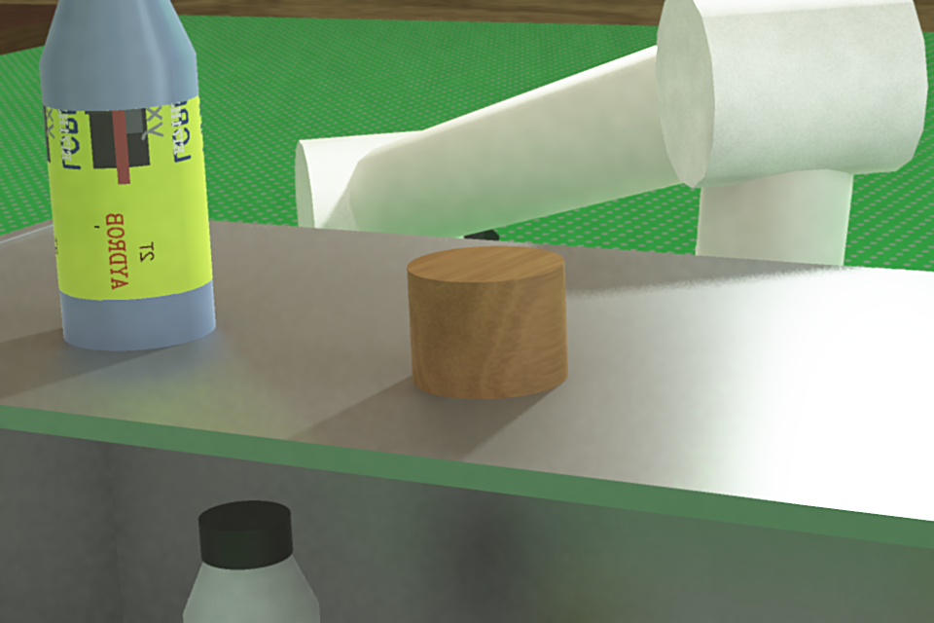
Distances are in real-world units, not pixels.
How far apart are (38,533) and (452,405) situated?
0.300m

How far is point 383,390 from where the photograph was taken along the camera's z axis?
1.961ft

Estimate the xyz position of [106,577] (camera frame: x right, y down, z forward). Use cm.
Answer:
(-13.9, 10.3, 87.2)

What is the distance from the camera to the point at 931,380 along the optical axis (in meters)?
0.586

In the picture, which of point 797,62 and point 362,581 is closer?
point 797,62

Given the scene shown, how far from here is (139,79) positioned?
631 mm

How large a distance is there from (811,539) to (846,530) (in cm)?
24.5

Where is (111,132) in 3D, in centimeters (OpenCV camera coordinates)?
(-10.0, -5.0, 63.3)

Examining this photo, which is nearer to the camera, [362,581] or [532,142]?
[362,581]

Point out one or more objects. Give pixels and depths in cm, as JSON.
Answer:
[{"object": "cylinder", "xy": [487, 321], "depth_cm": 58.1}]

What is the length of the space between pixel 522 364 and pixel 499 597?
0.754 ft

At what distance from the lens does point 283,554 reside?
28.63 inches

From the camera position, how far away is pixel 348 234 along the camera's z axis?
79.0cm

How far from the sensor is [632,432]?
55.3cm

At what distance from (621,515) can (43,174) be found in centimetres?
230.3

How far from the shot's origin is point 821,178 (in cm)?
78.6

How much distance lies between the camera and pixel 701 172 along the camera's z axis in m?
0.774
